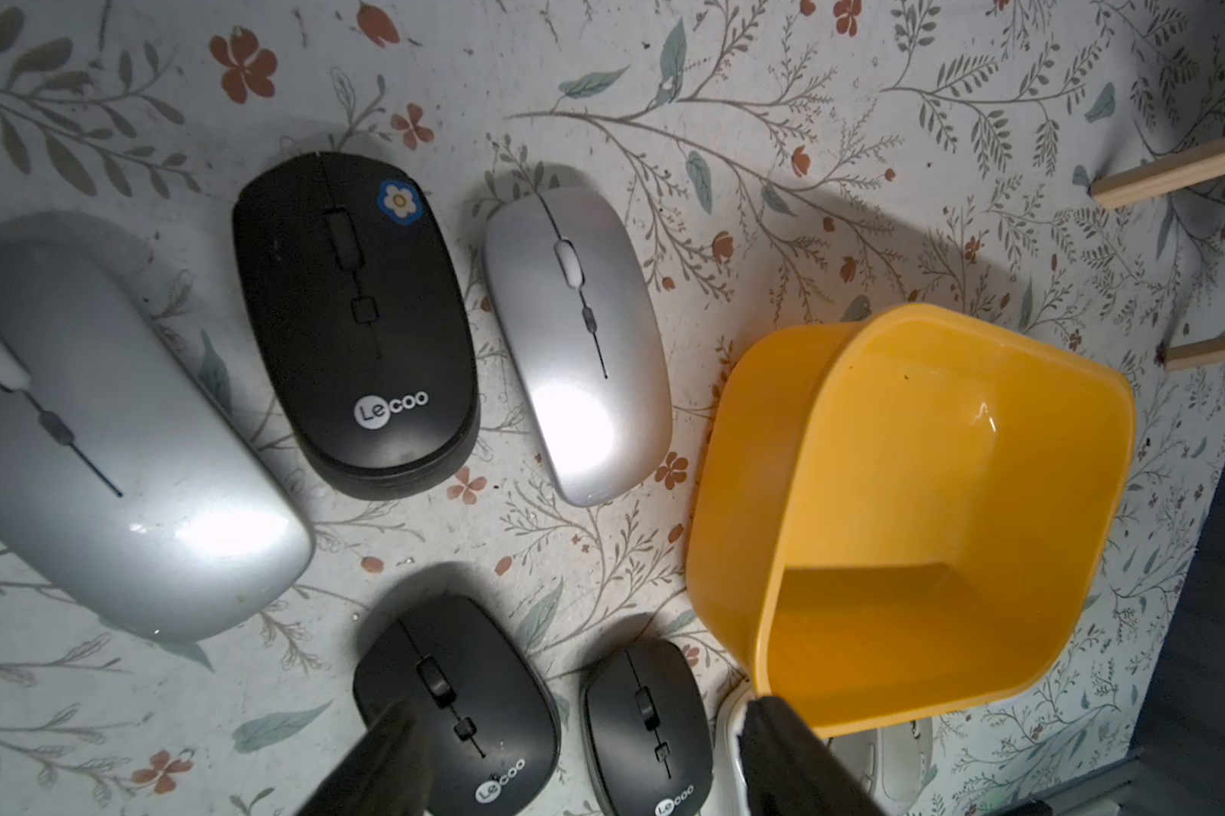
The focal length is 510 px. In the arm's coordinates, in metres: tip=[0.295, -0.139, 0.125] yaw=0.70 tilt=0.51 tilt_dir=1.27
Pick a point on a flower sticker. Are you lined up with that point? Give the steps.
Flower sticker: pixel (399, 203)
Going straight down, the gripper lands at: (453, 520)
Gap right in the picture ≈ -0.015 m
Gap up in the picture ≈ 0.100 m
Picture right, in the arm's axes = (cos(yaw), sin(yaw)) = (cos(0.70), sin(0.70)) = (0.765, 0.644)
Picture up, in the arm's axes = (-sin(yaw), cos(yaw)) = (-0.644, 0.765)
Move = gap right × picture right + gap up × picture up = -0.015 × (0.765, 0.644) + 0.100 × (-0.644, 0.765) = (-0.076, 0.067) m
Goal = tip + move = (0.295, -0.139) + (-0.076, 0.067) = (0.219, -0.072) m
Distance to move = √((-0.076)² + 0.067²) = 0.101 m
Lined up (within 0.02 m)? 0.101 ≥ 0.02, so no
